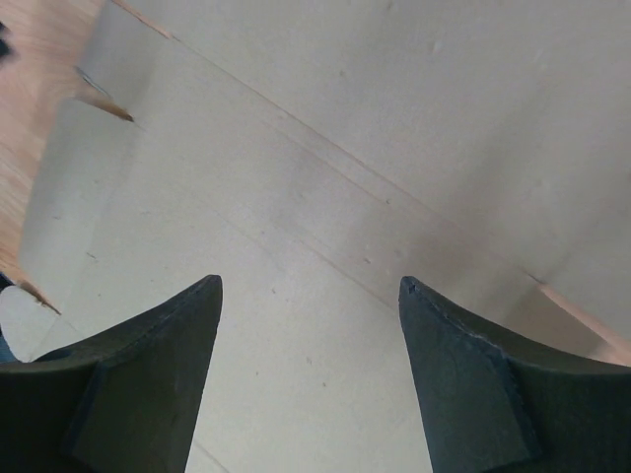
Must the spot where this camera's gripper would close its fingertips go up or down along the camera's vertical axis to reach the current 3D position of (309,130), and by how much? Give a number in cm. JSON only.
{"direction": "up", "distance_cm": 7.9}

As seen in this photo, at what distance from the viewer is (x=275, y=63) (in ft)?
0.727

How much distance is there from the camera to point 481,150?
7.57 inches

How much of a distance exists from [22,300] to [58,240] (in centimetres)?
7.6

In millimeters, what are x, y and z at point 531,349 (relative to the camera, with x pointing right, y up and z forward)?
(46, -24, 80)

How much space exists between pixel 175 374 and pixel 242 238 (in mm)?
150

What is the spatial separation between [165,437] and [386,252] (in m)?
0.150

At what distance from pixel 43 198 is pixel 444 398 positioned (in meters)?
0.331

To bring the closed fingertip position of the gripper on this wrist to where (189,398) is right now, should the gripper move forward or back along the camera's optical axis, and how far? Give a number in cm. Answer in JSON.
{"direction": "back", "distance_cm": 3.5}

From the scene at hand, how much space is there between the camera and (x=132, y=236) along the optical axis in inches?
10.98

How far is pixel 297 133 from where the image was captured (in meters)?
0.224

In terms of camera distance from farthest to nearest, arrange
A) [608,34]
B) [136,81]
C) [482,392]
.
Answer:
[136,81] → [608,34] → [482,392]

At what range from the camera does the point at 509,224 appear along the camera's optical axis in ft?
0.634

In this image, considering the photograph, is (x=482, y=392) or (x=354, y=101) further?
(x=354, y=101)

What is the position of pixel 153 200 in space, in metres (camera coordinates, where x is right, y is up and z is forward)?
(-0.112, 0.023, 0.267)

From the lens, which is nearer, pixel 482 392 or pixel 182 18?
pixel 482 392

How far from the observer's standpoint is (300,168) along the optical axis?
22.6 centimetres

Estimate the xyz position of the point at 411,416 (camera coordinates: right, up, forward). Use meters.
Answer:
(0.059, -0.109, 0.227)

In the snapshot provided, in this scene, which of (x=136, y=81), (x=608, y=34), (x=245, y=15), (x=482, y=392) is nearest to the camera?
(x=482, y=392)

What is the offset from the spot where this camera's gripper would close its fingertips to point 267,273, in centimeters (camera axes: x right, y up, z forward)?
(-2.2, -0.6, 9.6)

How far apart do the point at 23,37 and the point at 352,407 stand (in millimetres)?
355

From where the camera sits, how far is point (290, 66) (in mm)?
219

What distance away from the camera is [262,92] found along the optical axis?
0.744 feet

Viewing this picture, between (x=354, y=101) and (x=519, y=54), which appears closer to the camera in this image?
(x=519, y=54)

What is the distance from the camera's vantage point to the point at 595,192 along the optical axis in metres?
0.179

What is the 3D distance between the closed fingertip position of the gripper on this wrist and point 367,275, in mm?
83

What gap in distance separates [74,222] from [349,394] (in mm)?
243
